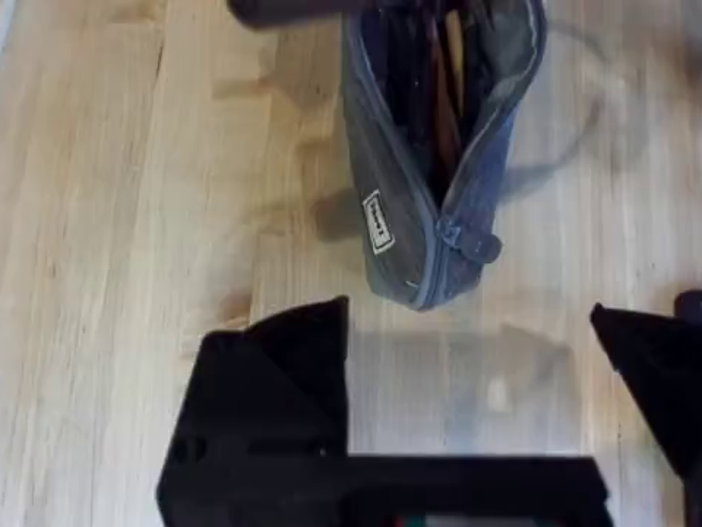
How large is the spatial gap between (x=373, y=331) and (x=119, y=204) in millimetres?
209

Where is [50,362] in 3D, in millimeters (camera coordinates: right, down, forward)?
(-212, 70, 376)

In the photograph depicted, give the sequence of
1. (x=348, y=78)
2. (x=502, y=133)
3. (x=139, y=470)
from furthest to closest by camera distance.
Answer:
(x=139, y=470)
(x=348, y=78)
(x=502, y=133)

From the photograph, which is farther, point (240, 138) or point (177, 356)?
point (240, 138)

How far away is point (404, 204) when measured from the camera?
307 millimetres

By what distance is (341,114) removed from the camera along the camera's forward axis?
39.8 cm

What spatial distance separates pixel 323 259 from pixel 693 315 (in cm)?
24.9

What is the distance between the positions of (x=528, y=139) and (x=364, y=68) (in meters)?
0.14

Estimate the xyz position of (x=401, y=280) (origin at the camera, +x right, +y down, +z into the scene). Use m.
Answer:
(0.031, 0.010, 0.326)

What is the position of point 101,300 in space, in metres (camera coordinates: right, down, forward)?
(-0.178, 0.027, 0.381)

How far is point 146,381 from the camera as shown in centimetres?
36.9

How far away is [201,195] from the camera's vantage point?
39.1 cm

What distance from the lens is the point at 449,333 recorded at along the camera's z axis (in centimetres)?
36.3

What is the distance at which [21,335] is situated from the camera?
1.249 feet

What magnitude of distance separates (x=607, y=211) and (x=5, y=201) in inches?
17.33

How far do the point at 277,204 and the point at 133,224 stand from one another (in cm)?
10.6

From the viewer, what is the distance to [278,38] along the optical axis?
41.3cm

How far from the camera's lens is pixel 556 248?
0.37 metres

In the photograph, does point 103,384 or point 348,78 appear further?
point 103,384

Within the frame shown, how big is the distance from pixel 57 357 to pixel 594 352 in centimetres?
37.1

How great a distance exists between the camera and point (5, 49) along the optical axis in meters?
0.42

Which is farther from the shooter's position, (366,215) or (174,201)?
(174,201)

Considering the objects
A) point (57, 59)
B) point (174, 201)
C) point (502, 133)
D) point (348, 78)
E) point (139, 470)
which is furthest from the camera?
point (57, 59)
